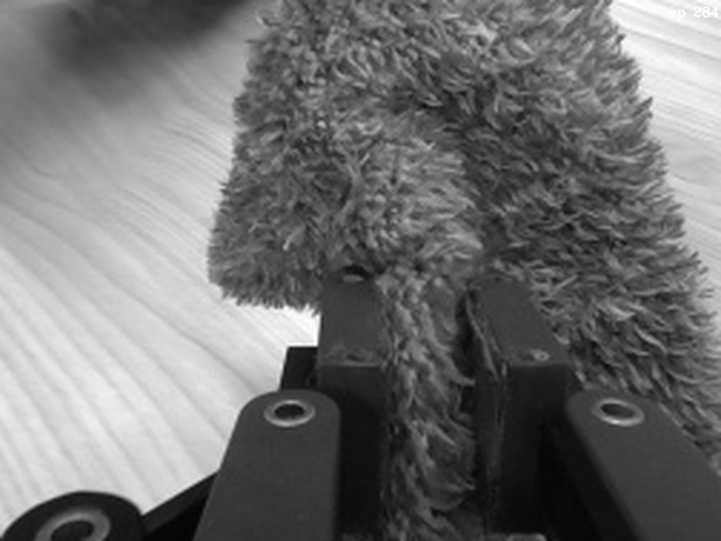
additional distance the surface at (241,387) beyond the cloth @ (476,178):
9 cm
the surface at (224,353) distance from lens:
20 cm
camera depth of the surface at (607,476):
6 cm
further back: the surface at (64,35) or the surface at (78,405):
the surface at (64,35)
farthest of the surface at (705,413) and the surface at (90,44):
the surface at (90,44)
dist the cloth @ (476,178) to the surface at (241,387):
12 cm
